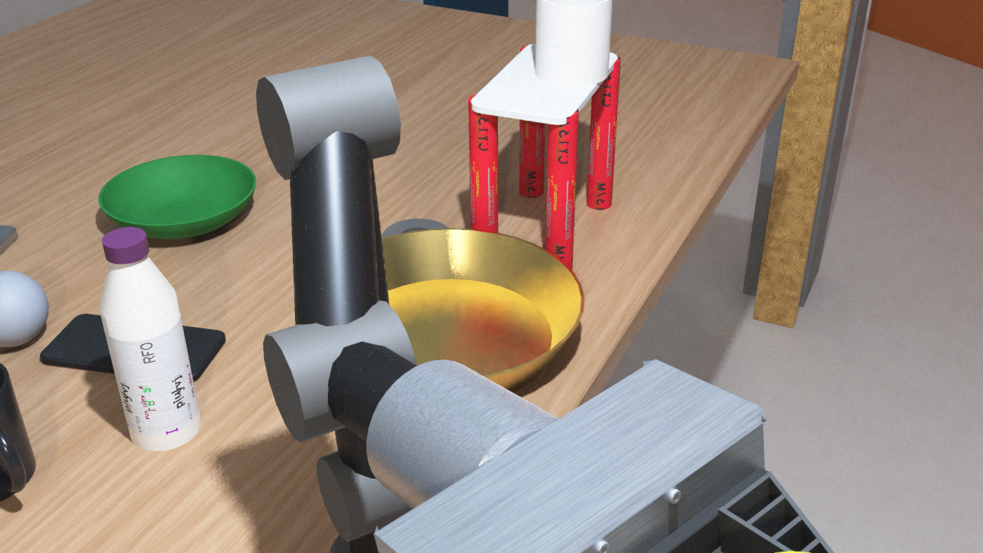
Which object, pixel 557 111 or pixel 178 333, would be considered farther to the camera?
pixel 557 111

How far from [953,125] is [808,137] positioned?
1.40 metres

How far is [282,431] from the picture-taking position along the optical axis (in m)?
0.84

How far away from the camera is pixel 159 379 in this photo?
784mm

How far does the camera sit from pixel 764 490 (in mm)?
379

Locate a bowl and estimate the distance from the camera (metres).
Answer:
[178, 195], 1.162 metres

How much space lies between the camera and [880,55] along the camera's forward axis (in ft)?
12.37

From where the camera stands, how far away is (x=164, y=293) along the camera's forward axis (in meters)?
0.77

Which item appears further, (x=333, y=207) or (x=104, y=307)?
(x=104, y=307)

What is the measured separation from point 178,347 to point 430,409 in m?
0.43

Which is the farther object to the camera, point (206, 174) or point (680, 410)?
point (206, 174)

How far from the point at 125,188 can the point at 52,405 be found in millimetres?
337

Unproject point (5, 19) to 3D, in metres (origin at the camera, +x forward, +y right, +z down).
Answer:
(3.950, -1.811, -0.959)

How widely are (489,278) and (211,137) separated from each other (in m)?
0.48

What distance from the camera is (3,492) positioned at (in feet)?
2.53

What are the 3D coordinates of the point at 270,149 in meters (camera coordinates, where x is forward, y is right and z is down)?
(0.552, -0.115, -0.066)

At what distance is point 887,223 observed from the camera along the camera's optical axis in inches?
107.94

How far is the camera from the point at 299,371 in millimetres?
474
